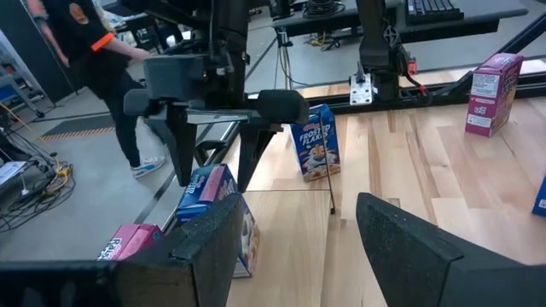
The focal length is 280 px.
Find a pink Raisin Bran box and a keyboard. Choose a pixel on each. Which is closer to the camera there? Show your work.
Pink Raisin Bran box: pixel (497, 73), depth ≈ 43.0 cm
Keyboard: pixel (444, 12), depth ≈ 85.6 cm
Comparison: 43.0 < 85.6
Closer to the camera: pink Raisin Bran box
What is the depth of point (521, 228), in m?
0.345
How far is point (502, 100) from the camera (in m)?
0.462
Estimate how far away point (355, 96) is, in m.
0.678
